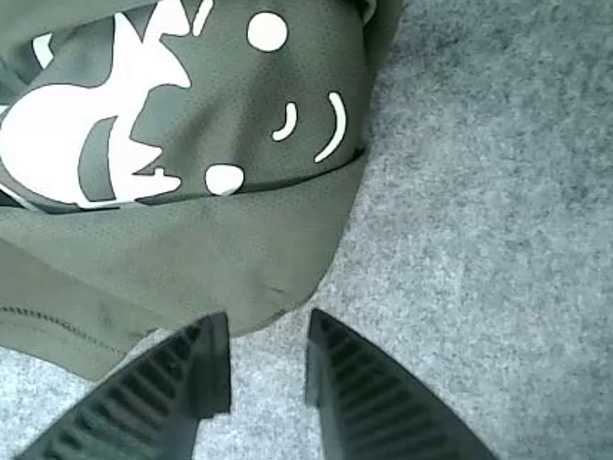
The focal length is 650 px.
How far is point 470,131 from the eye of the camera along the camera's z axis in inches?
8.29

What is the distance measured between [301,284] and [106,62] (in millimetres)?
88

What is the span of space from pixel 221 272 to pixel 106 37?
0.074 metres

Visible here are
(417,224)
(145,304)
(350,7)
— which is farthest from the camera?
(417,224)

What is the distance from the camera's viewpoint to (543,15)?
0.660 feet

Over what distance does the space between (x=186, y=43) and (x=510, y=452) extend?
0.578 ft

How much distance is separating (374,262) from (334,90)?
7.1 cm

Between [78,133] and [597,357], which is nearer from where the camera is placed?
[78,133]

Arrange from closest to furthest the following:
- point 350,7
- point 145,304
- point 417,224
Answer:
1. point 350,7
2. point 145,304
3. point 417,224

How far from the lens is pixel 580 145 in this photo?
8.28 inches

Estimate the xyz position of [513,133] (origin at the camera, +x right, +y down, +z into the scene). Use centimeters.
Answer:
(6.6, -3.1, 21.0)

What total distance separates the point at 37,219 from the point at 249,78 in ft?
0.238

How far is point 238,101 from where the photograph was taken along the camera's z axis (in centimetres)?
16.7

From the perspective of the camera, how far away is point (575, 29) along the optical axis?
0.662 ft

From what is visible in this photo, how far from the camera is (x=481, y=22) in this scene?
7.97 inches

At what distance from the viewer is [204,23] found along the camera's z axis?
0.534 ft

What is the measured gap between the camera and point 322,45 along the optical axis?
0.545 ft

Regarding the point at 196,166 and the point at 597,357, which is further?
the point at 597,357

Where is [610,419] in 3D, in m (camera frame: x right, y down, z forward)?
(0.104, 0.065, 0.231)

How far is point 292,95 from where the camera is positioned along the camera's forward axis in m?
0.171

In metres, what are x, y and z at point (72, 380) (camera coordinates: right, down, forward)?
(-0.088, 0.057, 0.240)

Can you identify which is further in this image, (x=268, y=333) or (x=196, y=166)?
(x=268, y=333)

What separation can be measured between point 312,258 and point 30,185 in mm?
84
